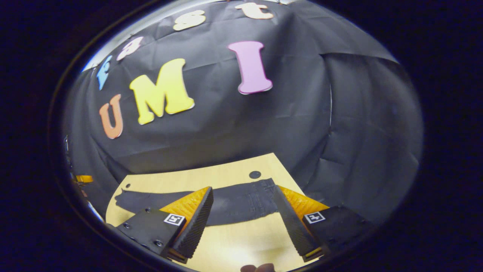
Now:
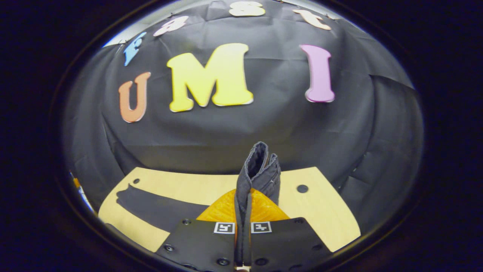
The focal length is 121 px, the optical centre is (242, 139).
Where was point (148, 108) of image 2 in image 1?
[124, 125]
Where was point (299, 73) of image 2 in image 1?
[230, 71]
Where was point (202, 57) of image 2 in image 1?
[153, 76]
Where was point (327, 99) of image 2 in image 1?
[264, 88]
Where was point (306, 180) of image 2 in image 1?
[259, 166]
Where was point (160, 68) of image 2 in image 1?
[127, 90]
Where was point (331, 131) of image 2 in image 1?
[278, 116]
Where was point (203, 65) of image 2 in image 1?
[155, 83]
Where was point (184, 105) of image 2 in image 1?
[147, 118]
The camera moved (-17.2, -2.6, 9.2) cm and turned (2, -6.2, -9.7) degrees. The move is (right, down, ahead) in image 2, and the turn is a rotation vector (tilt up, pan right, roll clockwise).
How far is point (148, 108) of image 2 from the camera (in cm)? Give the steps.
Same point in image 1: (124, 125)
Lens distortion: too large to triangulate
Depth by eye: about 45.9 cm
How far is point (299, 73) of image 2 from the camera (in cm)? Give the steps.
Same point in image 1: (230, 71)
Lens distortion: too large to triangulate
Depth by eye: about 36.8 cm
